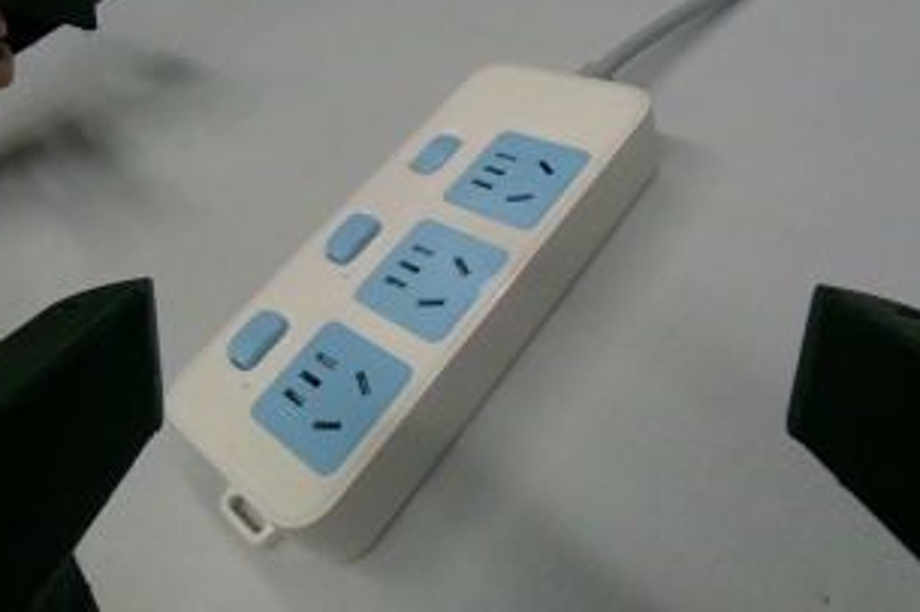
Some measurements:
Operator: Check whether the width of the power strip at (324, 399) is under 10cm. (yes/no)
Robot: Yes.
